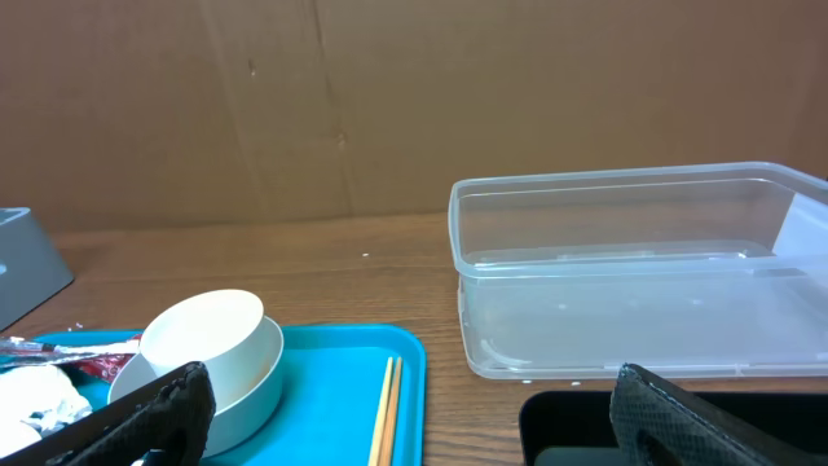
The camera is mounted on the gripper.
1. Name the horizontal side of the white cup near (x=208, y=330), as seen in the picture, where the gripper is. Answer in JSON.
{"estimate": "right"}
2. Keeping the camera still, which direction would the small white dish near (x=242, y=416) have to move to be centred left-to-right in the image? Answer left or right. Answer in JSON.
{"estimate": "right"}
3. Which direction on screen, down or up, brings the white cup to the small white dish near (x=242, y=416)? Answer in JSON.
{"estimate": "down"}
